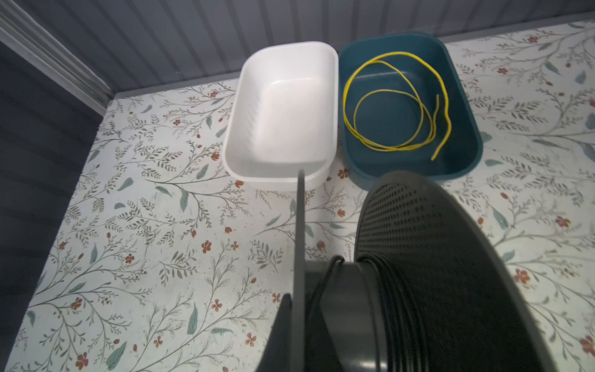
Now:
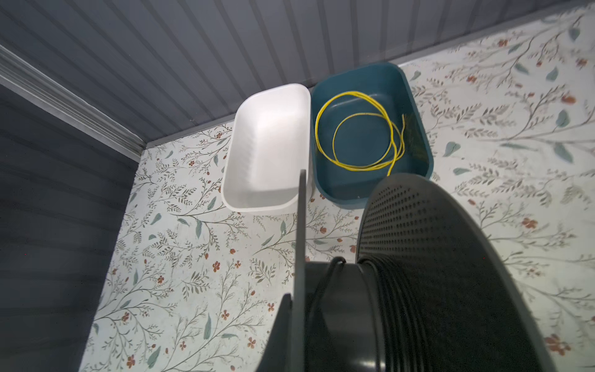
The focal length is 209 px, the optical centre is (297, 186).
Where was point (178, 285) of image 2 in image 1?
[154, 266]
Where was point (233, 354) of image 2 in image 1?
[227, 352]
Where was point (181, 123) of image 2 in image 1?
[164, 74]
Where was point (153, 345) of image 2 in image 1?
[116, 340]
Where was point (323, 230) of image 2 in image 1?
[341, 213]
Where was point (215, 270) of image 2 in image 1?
[204, 251]
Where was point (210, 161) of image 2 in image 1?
[201, 123]
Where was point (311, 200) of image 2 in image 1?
[328, 179]
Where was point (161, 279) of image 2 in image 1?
[130, 258]
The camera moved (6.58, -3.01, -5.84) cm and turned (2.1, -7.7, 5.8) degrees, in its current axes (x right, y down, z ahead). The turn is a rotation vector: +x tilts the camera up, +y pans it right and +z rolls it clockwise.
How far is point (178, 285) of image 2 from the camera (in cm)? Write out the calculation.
Same point in image 1: (154, 266)
Lens distortion: small, but non-square pixels can throw off triangulation
Depth ~ 39.7 cm
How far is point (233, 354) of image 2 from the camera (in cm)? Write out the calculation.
Same point in image 1: (227, 352)
Lens distortion: small, but non-square pixels can throw off triangulation
Depth ~ 32.2 cm
